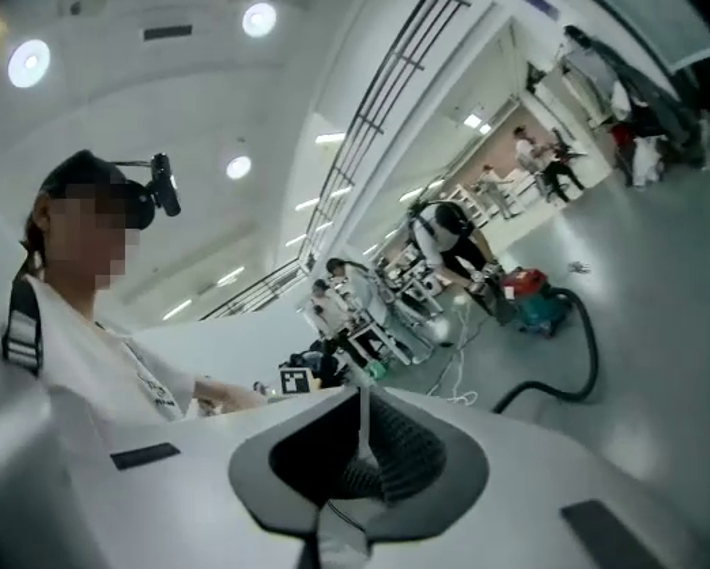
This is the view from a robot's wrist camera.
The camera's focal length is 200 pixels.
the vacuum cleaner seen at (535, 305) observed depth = 108 centimetres
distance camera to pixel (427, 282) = 412 centimetres
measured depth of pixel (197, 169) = 402 centimetres
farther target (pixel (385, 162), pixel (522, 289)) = Pixel (385, 162)
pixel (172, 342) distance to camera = 347 centimetres
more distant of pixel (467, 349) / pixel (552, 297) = Pixel (467, 349)
